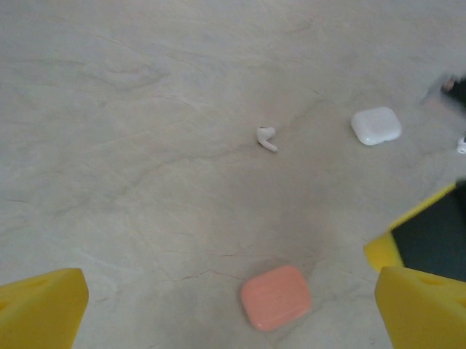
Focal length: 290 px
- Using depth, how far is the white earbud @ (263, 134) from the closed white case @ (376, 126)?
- 142 millimeters
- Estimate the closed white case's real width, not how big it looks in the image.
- 59 millimeters
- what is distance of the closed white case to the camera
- 342 millimeters
